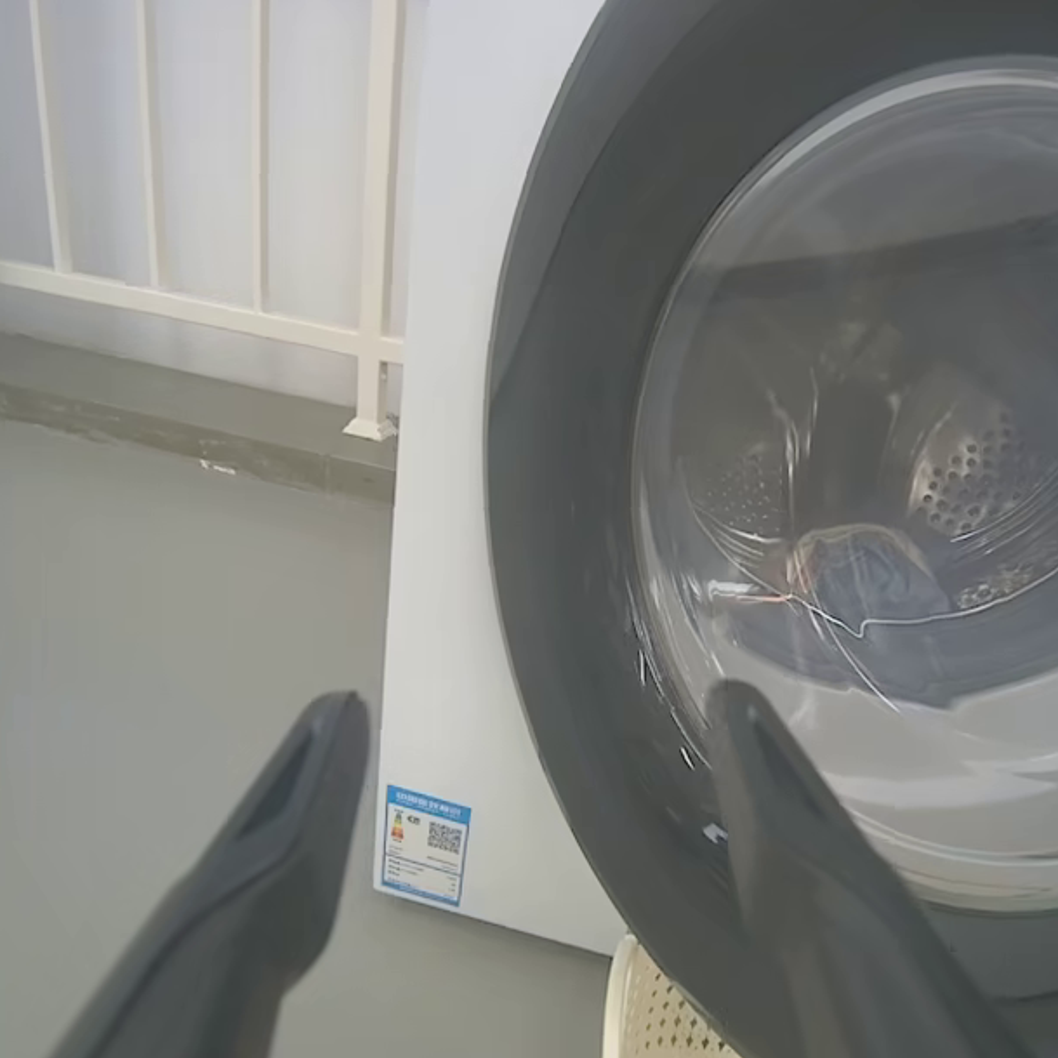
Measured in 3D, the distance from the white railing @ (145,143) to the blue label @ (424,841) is 40in.
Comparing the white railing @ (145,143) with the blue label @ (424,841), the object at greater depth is the white railing.
